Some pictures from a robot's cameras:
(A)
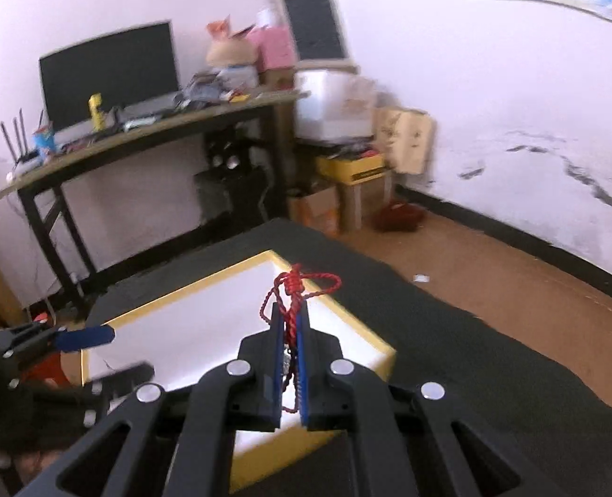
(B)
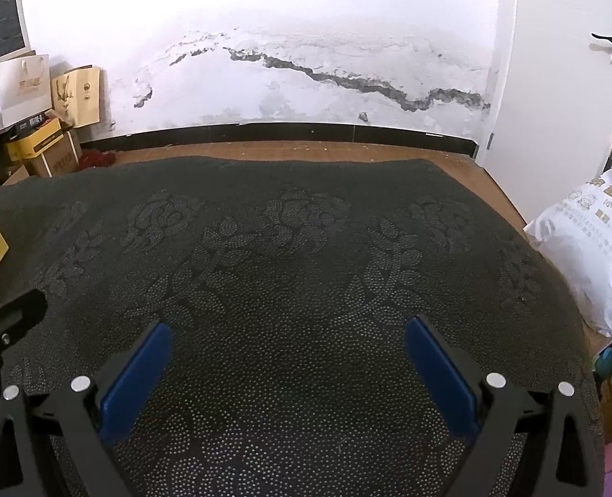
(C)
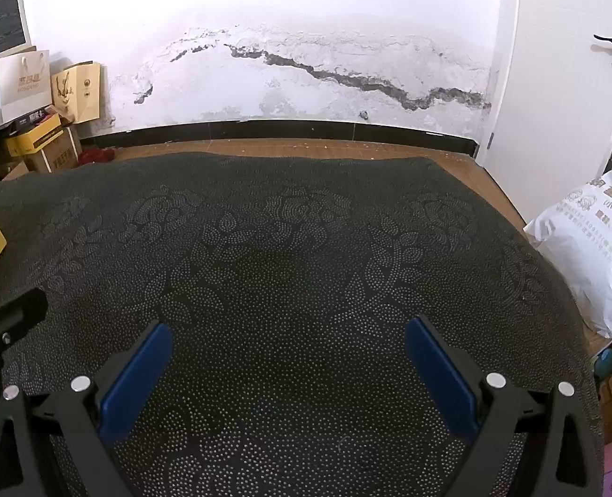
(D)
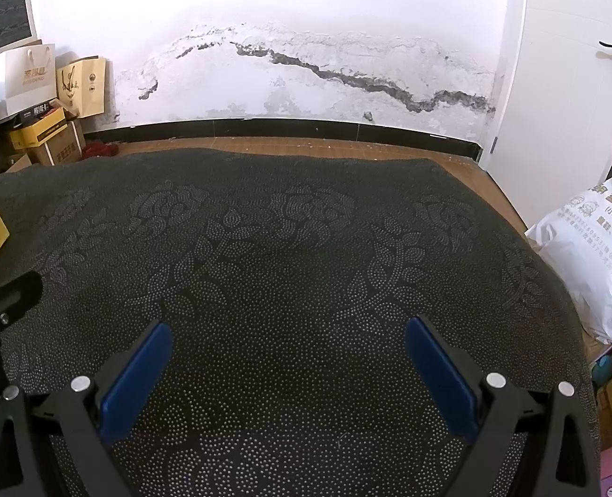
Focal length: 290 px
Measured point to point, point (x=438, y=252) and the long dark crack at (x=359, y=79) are 1.33 metres apart.
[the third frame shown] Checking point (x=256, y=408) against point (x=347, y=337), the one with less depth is point (x=256, y=408).
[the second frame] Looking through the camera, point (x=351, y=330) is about 0.21 metres away.
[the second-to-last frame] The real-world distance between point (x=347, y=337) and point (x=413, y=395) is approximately 0.06 metres.
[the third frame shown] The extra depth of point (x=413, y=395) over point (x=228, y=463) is 0.04 metres.
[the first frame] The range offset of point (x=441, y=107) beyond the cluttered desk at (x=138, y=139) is 0.57 metres.
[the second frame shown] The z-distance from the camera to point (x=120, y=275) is 0.23 metres.
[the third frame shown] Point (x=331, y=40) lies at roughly 1.14 metres from the camera.
